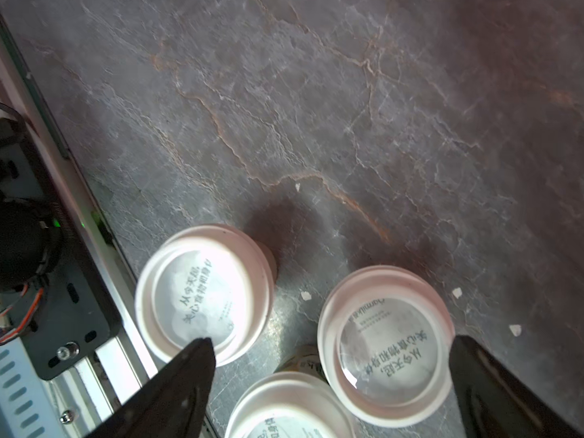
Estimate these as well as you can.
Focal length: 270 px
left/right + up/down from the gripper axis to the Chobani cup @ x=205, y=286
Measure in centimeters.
left by 7.1 centimeters; down by 2.2 centimeters
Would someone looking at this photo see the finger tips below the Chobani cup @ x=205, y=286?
yes
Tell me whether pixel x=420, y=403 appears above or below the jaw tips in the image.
below
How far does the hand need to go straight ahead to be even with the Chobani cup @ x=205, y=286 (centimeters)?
5.5 centimeters
